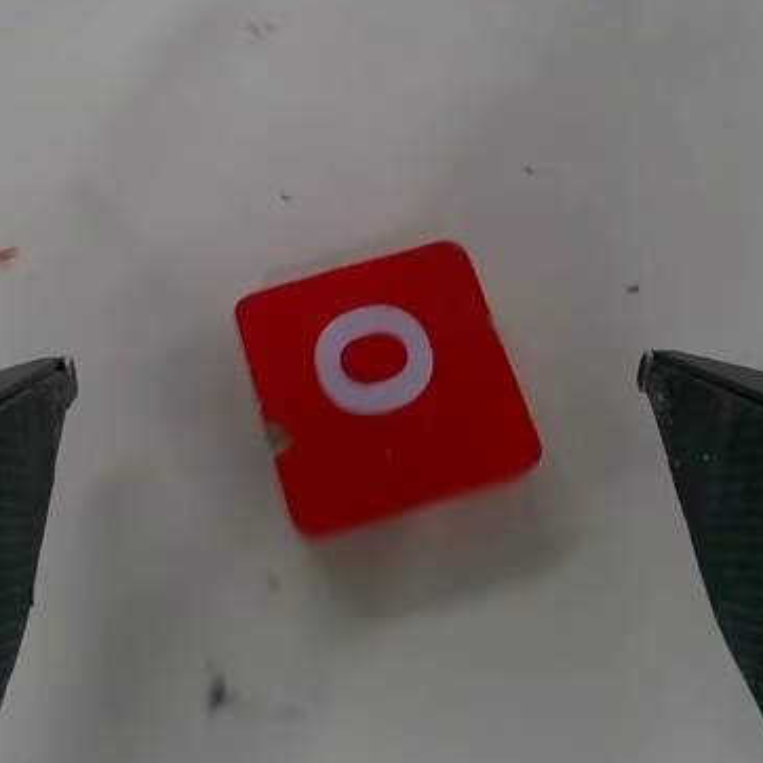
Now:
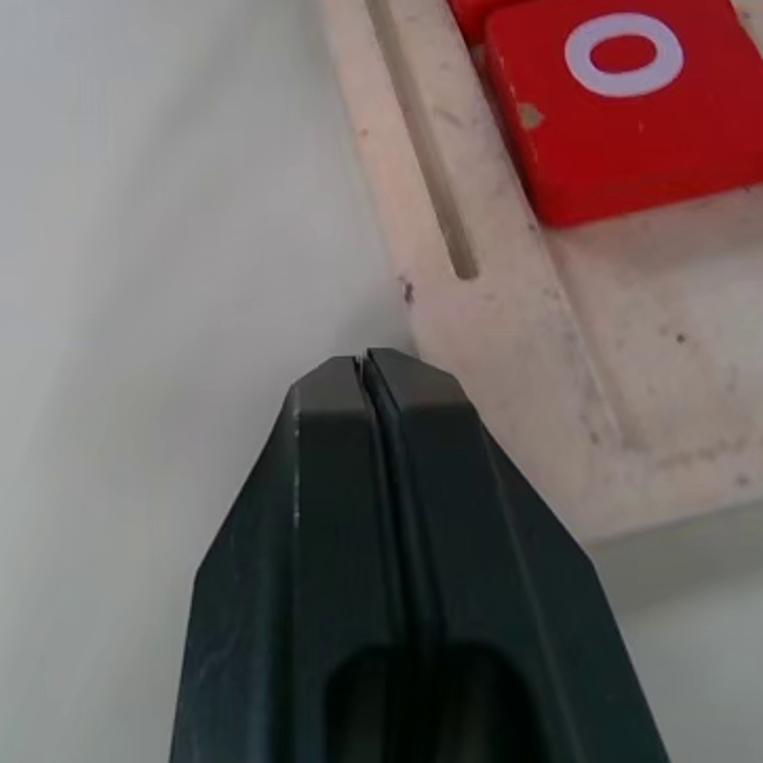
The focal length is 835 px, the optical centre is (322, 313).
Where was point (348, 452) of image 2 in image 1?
on the gripper
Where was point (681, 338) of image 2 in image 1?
out of view
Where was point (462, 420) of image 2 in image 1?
on the gripper
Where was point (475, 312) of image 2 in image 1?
out of view
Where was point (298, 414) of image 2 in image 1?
on the gripper
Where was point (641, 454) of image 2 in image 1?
out of view
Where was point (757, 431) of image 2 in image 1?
out of view
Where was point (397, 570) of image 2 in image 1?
on the gripper
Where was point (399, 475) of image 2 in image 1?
on the gripper
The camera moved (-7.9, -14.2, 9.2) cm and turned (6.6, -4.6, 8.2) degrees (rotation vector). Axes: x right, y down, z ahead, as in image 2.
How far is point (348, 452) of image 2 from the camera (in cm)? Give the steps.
Match in image 1: it moves with the camera, so can't triangulate
Estimated depth: about 7.0 cm
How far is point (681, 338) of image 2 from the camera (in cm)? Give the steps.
Match in image 1: out of view, so can't triangulate
Estimated depth: about 9.8 cm
